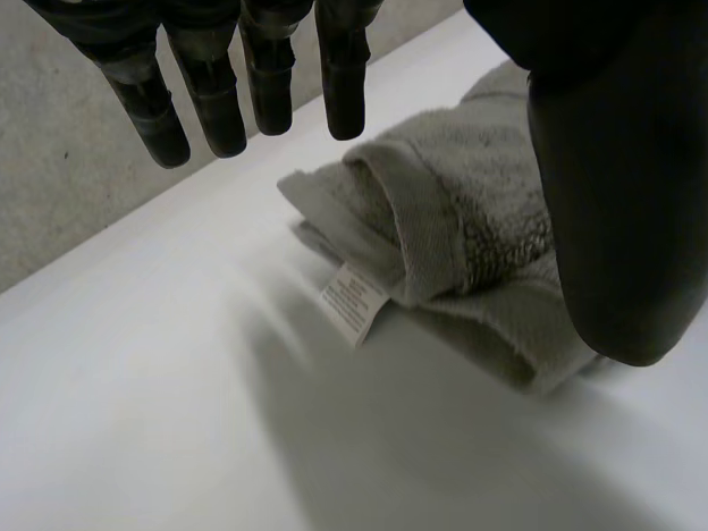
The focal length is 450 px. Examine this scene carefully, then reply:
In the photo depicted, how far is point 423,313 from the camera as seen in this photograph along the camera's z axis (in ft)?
1.017

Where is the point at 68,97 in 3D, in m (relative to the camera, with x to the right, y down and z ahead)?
(-0.349, -0.206, 0.544)

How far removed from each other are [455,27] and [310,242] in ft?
1.577

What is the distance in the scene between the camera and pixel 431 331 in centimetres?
29.8

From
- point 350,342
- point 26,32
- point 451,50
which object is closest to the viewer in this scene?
point 350,342

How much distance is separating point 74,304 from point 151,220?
0.143 meters

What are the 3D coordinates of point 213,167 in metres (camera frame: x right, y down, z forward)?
(-0.193, -0.135, 0.615)

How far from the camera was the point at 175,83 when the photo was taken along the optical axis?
59.3 centimetres

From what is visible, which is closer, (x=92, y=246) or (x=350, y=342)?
(x=350, y=342)

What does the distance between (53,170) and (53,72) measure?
0.383 feet

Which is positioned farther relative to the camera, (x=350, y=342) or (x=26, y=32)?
(x=26, y=32)

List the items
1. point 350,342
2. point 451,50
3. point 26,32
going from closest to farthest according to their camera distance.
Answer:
point 350,342, point 26,32, point 451,50

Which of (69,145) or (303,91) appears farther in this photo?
(303,91)

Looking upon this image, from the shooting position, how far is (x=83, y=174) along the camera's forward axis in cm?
57.5

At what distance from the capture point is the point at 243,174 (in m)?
0.558

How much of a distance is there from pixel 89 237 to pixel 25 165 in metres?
0.111

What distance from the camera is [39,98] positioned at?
0.531 meters

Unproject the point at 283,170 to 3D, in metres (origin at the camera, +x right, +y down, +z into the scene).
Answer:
(-0.083, -0.111, 0.525)

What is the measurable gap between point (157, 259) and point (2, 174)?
0.800 feet

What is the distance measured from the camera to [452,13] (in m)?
0.743

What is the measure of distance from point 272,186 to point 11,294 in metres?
0.359

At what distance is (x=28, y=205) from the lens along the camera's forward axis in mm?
559

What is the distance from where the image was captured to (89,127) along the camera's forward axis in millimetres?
563
